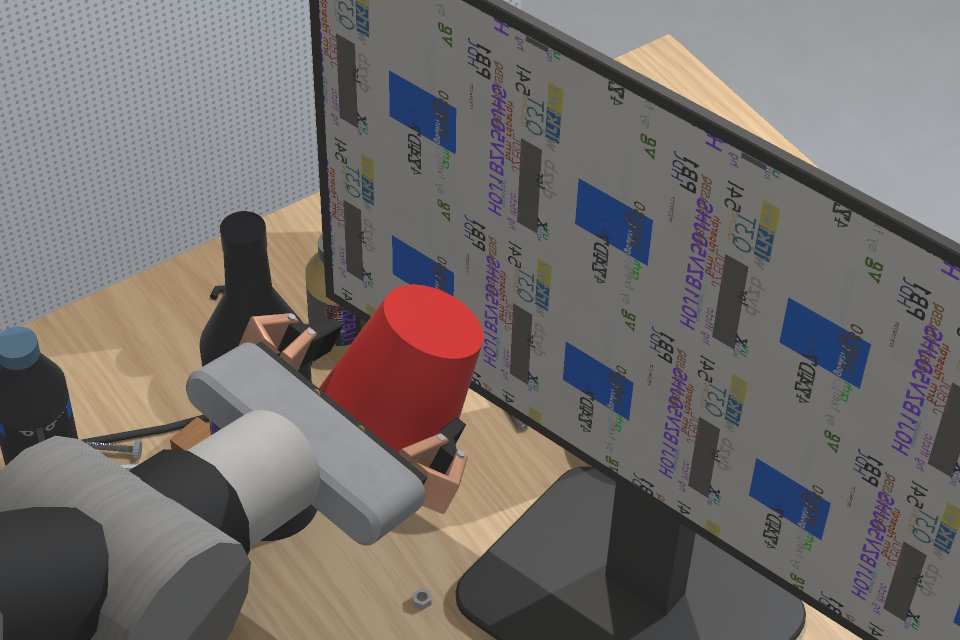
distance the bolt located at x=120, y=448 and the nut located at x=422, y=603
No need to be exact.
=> I get 0.3 m.
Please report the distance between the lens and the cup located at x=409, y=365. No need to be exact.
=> The camera is 1.2 m from the cup located at x=409, y=365.
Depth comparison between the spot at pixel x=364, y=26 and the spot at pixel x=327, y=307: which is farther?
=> The spot at pixel x=327, y=307 is the farther one.
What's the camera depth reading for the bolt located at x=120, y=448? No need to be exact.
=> I'd estimate 1.6 m.
